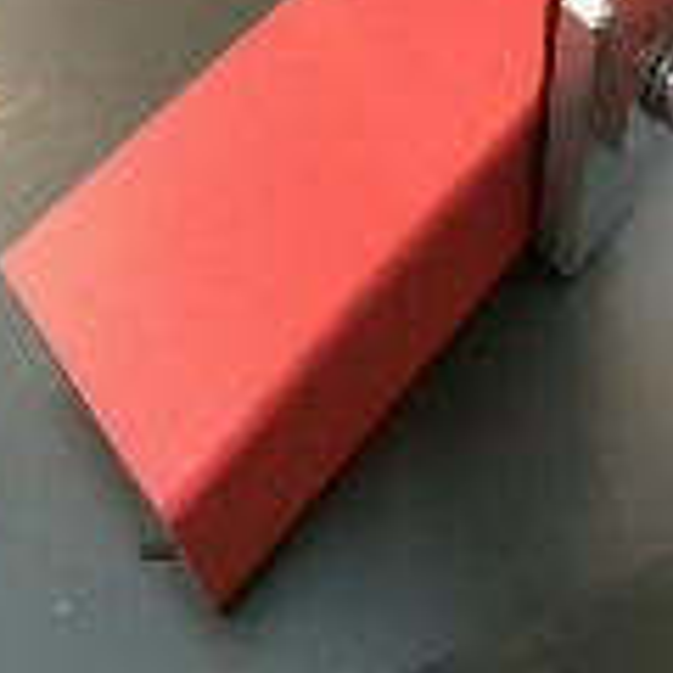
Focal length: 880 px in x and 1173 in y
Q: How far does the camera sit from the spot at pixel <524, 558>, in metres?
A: 0.118
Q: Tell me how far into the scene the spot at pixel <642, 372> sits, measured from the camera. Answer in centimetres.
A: 12.6
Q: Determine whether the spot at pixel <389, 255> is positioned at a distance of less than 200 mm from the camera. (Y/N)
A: Y
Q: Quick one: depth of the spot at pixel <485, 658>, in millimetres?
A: 102
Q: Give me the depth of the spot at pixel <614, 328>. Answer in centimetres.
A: 13.0
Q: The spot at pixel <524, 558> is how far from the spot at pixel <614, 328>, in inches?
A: 1.2
